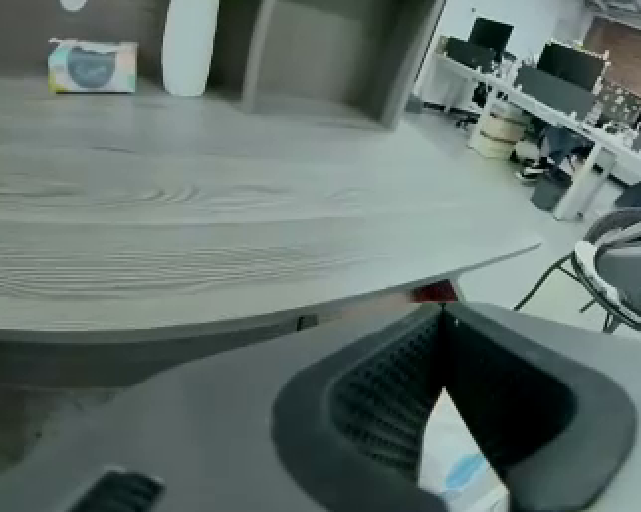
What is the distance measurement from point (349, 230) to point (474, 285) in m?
1.30

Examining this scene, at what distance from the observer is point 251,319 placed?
211 mm

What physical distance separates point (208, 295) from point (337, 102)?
0.47 m

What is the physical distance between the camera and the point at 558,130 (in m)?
1.88

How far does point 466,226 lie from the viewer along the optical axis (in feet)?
1.04

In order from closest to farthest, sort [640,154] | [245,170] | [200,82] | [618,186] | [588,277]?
[245,170]
[200,82]
[588,277]
[640,154]
[618,186]

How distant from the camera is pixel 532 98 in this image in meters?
1.77

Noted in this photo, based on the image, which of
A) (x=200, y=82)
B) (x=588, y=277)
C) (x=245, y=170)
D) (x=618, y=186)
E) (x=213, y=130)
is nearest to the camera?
(x=245, y=170)

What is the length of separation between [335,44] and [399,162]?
0.27 metres

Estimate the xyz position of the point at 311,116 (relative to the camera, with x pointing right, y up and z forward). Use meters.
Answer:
(-0.025, 0.218, 0.463)

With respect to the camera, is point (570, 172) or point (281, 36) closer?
point (281, 36)

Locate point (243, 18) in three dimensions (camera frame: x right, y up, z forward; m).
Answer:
(-0.152, 0.355, 0.405)

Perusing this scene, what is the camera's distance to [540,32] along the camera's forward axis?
8.673 feet

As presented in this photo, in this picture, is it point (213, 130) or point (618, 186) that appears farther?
point (618, 186)

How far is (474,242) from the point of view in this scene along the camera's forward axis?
297 mm

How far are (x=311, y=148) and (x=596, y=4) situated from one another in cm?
565.6

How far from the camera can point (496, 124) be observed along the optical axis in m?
2.27

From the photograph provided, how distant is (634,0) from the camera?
1.56 metres

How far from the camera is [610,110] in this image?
1.32 m

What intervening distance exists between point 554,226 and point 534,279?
2.648 feet

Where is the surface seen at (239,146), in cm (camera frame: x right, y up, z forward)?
(-9.9, 12.1, 35.1)

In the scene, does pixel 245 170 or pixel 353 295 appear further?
pixel 245 170

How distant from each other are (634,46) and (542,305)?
189.79 inches
